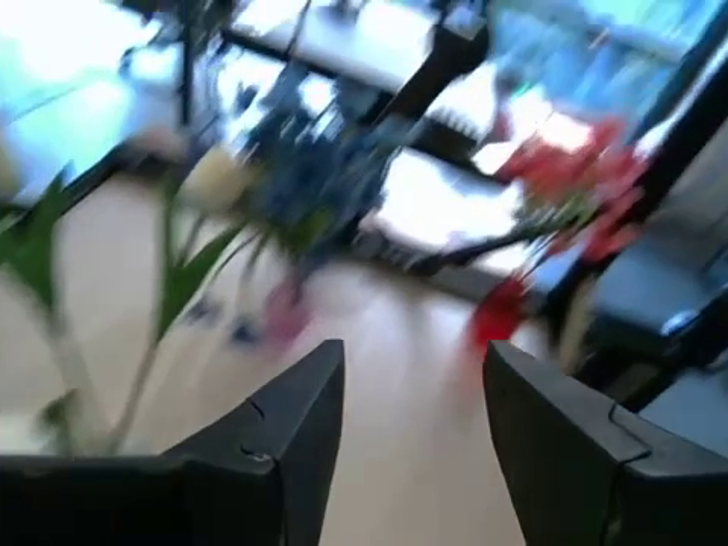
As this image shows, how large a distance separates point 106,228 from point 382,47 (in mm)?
721

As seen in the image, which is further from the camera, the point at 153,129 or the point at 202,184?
the point at 153,129

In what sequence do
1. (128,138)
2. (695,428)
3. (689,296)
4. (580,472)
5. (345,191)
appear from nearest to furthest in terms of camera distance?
(580,472) → (345,191) → (128,138) → (695,428) → (689,296)

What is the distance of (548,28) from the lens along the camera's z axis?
271.7cm

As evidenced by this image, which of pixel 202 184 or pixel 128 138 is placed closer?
pixel 202 184

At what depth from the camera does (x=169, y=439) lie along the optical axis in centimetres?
48.5

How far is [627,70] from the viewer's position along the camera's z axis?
274.0cm

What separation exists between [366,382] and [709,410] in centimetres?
223.2

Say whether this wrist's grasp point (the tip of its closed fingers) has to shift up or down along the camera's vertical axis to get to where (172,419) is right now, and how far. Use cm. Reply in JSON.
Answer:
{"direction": "down", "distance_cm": 12.9}

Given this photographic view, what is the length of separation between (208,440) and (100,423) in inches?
19.38

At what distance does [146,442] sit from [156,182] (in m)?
0.436

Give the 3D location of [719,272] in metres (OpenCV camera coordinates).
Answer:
(1.942, -0.005, 2.632)

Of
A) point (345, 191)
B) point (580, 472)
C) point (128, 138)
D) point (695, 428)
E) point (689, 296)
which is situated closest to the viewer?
point (580, 472)

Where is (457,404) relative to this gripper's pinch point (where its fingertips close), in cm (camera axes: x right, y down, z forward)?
(10.6, 14.5, 50.6)

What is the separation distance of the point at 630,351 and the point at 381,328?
0.423m

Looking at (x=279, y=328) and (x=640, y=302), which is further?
(x=640, y=302)

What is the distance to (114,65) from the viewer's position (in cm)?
258.2

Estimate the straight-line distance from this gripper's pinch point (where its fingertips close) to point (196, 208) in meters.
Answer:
0.243

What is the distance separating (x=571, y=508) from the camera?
0.067 m

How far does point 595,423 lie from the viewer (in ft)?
0.218

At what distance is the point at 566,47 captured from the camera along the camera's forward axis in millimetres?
2752

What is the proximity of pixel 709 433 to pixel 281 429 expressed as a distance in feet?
8.341

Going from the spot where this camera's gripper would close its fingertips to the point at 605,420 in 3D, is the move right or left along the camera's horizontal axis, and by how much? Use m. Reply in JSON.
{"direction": "right", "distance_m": 0.022}

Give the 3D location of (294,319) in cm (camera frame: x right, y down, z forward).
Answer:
(-8.4, 5.7, 60.2)

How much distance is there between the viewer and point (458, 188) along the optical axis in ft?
3.298

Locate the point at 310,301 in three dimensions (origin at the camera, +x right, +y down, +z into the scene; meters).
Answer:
(-0.074, 0.038, 0.674)

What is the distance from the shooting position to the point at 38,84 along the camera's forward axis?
2.301 m
